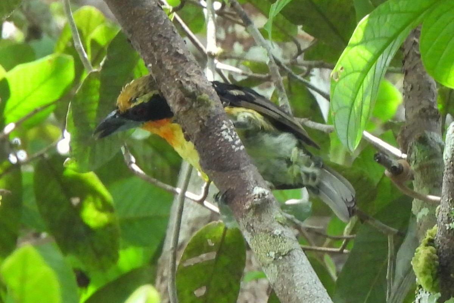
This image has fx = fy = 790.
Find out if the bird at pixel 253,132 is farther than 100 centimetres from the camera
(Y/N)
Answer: N.
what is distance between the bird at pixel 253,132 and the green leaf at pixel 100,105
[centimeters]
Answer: 9.8
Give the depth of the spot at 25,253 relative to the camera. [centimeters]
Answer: 35.9
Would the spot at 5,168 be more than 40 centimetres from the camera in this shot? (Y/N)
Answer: Y.
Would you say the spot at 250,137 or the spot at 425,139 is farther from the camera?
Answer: spot at 250,137
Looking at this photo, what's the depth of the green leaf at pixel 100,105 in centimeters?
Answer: 48.8
